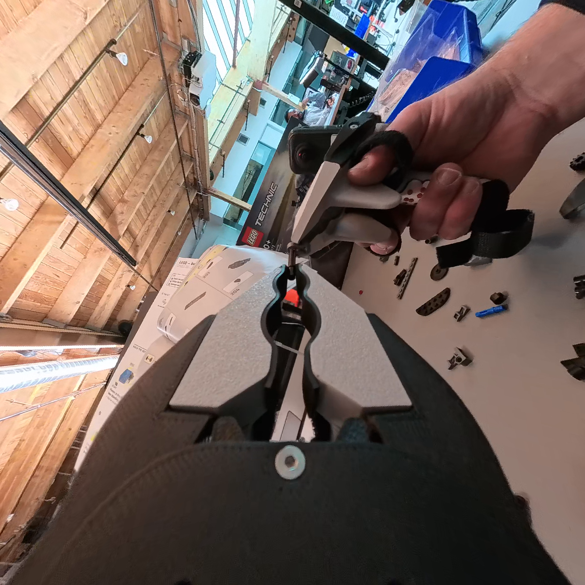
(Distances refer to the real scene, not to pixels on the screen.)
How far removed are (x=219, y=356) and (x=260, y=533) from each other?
4.5 centimetres

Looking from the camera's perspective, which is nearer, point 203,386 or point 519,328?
point 203,386

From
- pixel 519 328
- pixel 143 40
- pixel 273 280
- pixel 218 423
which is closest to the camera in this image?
pixel 218 423

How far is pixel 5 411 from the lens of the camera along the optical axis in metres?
3.23

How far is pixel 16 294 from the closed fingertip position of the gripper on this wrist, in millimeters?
4057

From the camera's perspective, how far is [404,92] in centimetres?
38.3

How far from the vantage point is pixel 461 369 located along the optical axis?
23.1cm

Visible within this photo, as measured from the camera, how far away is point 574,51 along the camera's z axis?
0.467 feet

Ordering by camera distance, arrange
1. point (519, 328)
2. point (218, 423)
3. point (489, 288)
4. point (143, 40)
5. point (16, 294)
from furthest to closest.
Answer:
point (143, 40), point (16, 294), point (489, 288), point (519, 328), point (218, 423)

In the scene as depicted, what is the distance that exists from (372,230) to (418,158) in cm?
6.3

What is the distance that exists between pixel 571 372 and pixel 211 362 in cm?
21.8

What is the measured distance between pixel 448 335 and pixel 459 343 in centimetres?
1.5

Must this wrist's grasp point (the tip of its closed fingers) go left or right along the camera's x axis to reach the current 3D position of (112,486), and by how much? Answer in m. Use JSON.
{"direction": "left", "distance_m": 0.036}

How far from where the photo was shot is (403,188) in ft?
0.61

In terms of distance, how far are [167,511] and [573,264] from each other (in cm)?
27.4

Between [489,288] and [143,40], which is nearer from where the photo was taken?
[489,288]

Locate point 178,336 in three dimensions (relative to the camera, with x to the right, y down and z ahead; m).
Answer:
(-0.177, 0.069, 0.381)

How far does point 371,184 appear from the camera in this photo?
170mm

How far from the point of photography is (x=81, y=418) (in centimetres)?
495.2

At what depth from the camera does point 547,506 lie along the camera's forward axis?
0.15 metres

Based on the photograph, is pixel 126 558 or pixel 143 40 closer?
pixel 126 558

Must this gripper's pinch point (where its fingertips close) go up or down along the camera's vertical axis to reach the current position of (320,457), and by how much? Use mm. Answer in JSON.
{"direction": "down", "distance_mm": 49}

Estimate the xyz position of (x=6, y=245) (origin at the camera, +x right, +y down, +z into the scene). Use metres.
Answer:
(-3.164, -0.525, 2.718)

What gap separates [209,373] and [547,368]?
0.752 ft

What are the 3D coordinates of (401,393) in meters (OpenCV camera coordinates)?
(0.030, 0.027, 0.066)

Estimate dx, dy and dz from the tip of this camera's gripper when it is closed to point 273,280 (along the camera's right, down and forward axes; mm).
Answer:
(-9, 10, -36)

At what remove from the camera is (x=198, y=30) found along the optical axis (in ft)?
11.85
